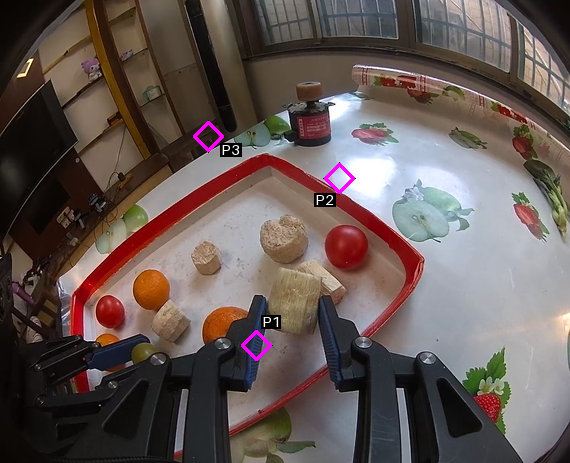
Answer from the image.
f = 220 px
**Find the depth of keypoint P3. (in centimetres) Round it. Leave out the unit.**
127

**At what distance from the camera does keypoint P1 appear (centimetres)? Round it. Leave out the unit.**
9

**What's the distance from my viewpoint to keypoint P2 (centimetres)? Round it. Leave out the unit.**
23

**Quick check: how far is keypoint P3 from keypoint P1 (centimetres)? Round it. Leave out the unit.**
152

